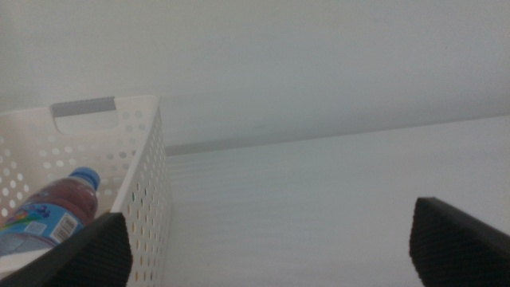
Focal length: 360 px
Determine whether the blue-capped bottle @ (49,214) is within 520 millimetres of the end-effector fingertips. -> Yes
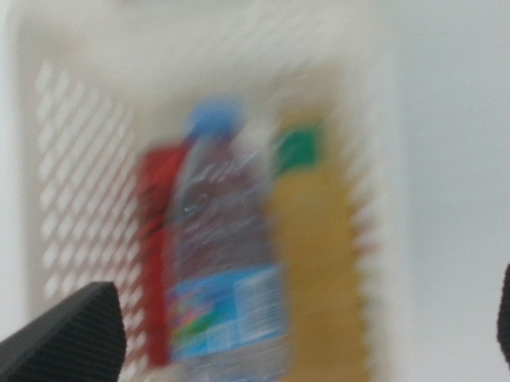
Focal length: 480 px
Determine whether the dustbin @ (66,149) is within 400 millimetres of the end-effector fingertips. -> Yes
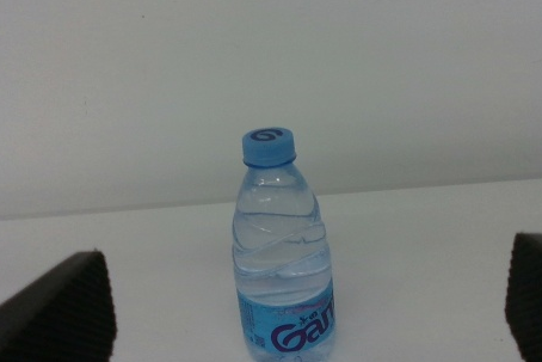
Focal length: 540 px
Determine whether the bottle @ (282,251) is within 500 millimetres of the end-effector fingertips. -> Yes
